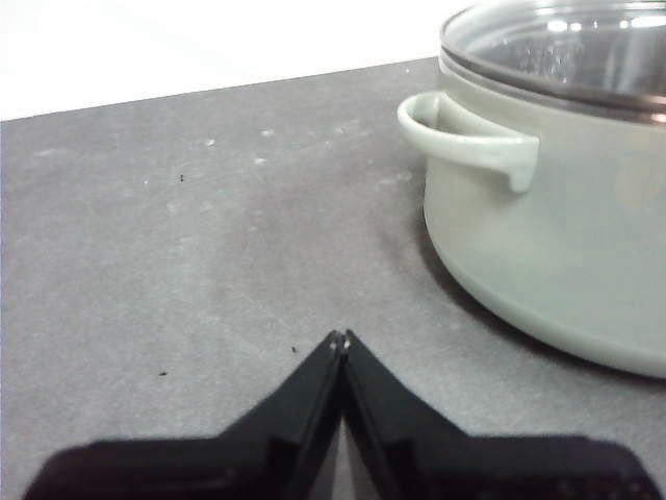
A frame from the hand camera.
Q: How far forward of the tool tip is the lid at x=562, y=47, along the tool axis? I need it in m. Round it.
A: 0.23 m
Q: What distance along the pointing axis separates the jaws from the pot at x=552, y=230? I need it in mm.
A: 79 mm
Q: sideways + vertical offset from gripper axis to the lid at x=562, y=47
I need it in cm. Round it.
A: right: 15 cm, up: 9 cm
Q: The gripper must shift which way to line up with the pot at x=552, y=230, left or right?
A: right
